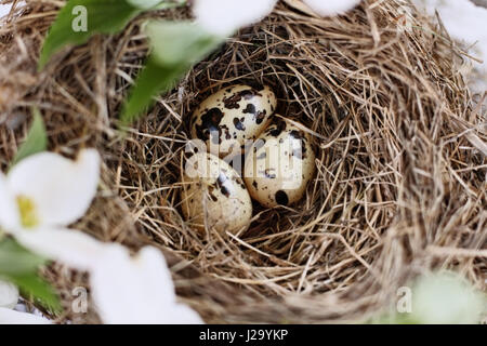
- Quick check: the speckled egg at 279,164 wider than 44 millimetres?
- no
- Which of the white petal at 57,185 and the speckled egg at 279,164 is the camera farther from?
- the speckled egg
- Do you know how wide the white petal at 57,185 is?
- 27 millimetres
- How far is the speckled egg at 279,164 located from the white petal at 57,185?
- 135 millimetres
